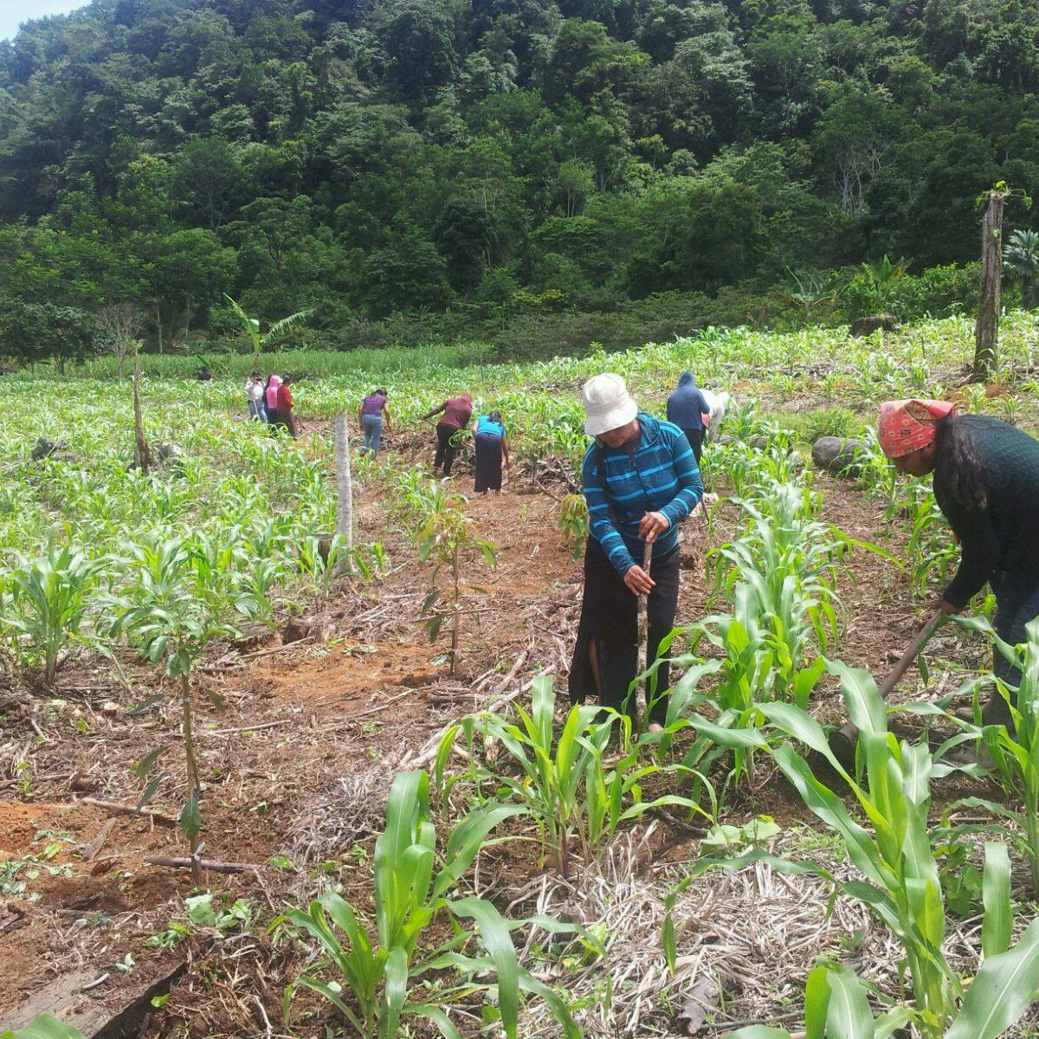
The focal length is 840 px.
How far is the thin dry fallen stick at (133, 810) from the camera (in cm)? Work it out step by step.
Edge pixels: (80, 800), (178, 820)
Real size ≈ 33.7 cm
Size in pixels = sqrt((178 - 80)^2 + (820 - 800)^2) = 100 px
Distance = focal length * real size / size in pixels = 840 * 33.7 / 100 = 283.1 cm
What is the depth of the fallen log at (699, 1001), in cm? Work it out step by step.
Edge pixels: (712, 978), (680, 1031)
Real size ≈ 14.0 cm
Size in pixels = sqrt((712 - 680)^2 + (1031 - 978)^2) = 62 px
Distance = focal length * real size / size in pixels = 840 * 14.0 / 62 = 189.7 cm
